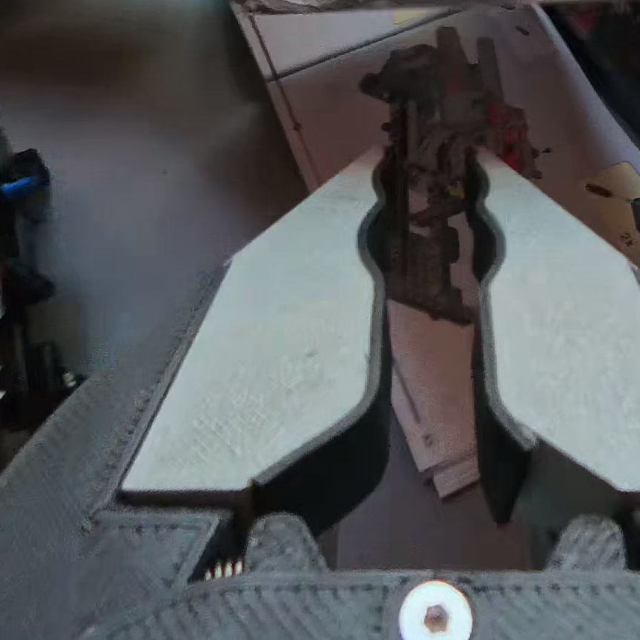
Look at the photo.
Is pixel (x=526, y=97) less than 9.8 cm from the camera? no
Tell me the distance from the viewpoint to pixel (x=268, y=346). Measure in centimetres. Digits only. 8.6
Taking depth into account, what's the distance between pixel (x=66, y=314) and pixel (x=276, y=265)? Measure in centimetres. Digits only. 17.7
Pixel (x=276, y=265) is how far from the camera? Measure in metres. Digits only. 0.098
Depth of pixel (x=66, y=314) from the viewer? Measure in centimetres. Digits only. 25.3
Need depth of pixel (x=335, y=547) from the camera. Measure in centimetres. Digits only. 19.1
